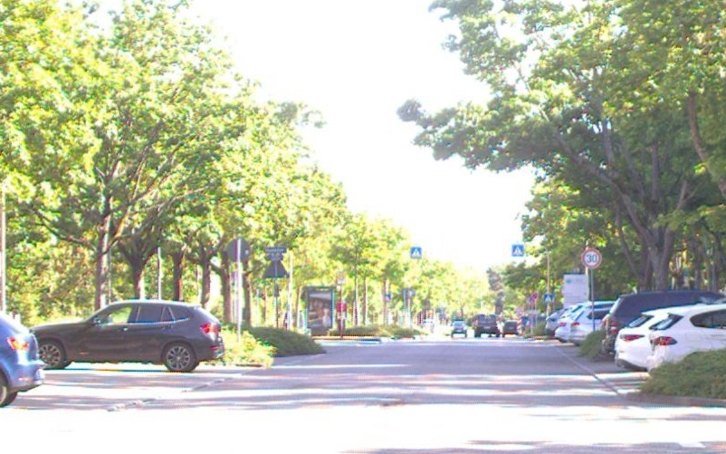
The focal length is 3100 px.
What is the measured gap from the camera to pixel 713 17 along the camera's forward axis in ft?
145

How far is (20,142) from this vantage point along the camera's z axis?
201 ft

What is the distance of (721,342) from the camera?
165 feet

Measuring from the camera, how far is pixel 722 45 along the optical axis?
45.6 meters
